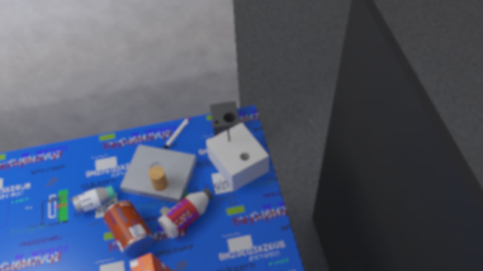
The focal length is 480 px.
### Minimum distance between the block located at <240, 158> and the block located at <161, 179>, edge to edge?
3.2 centimetres.

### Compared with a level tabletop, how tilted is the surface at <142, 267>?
14°.

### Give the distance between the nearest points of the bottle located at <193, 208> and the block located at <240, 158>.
5.3 centimetres.

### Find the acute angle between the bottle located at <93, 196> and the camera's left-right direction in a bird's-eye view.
24°.

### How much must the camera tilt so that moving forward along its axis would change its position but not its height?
53°.

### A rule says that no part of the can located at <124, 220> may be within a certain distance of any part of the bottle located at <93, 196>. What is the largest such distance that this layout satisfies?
4.6 centimetres.

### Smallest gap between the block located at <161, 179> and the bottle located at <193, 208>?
1.2 centimetres.

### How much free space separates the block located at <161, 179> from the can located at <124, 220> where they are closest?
4.4 centimetres.

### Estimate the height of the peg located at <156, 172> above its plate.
5.5 centimetres.

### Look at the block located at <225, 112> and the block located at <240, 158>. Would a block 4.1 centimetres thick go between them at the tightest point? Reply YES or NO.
NO.

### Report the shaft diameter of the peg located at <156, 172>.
3.7 centimetres.

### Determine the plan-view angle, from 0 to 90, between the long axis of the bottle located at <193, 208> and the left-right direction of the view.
44°.

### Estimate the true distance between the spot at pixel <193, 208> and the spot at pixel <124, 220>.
15.2 centimetres.

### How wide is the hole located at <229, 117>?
3.4 centimetres.

